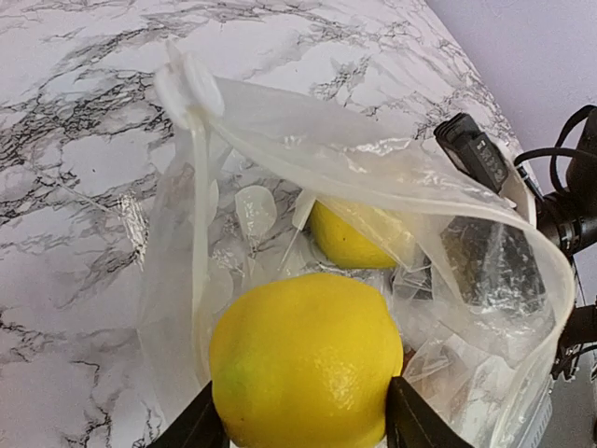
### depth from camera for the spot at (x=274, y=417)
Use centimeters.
around 6.6 cm

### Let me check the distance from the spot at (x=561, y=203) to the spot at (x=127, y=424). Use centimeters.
around 32.7 cm

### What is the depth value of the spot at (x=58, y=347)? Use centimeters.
around 12.1 cm

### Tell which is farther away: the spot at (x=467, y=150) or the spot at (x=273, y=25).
the spot at (x=273, y=25)

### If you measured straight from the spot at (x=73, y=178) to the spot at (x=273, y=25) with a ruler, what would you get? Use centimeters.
around 23.3 cm

